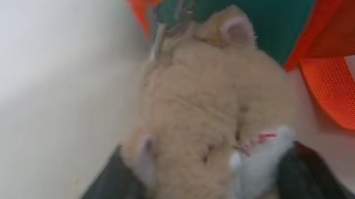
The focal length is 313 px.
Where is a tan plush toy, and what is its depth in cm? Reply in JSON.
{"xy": [209, 170], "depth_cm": 7.4}
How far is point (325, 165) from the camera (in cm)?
7.3
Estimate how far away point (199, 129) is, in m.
0.08
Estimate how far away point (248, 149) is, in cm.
7.7
